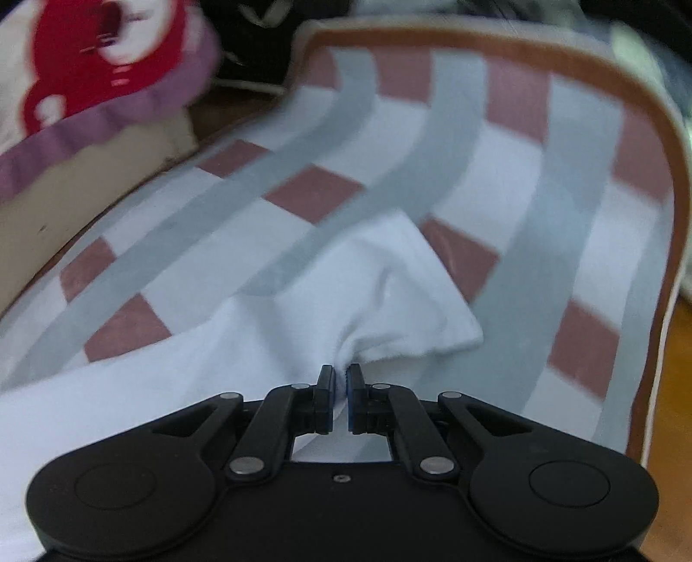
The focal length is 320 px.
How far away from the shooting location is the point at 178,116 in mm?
303

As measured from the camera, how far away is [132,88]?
0.220m

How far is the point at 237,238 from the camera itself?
0.244 metres

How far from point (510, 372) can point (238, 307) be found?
165 mm

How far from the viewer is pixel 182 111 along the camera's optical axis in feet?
0.993

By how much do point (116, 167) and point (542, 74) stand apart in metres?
0.431

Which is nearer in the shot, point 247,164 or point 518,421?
point 518,421

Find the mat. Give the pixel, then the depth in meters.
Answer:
(497, 174), 0.246 meters

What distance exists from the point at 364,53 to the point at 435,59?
8.8 cm

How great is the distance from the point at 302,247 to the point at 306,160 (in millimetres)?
127

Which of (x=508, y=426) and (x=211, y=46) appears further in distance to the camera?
(x=211, y=46)

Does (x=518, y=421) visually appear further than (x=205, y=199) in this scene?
No

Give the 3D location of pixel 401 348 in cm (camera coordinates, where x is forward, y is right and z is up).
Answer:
(16.6, 3.3, -2.5)

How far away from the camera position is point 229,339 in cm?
16.6

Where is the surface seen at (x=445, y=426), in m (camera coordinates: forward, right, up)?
(0.080, 0.029, -0.034)

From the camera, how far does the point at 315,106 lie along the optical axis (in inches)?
14.14

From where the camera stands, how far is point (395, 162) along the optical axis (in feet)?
0.948

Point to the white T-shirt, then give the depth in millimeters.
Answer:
(389, 303), 177 millimeters

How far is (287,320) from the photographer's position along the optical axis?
0.579ft
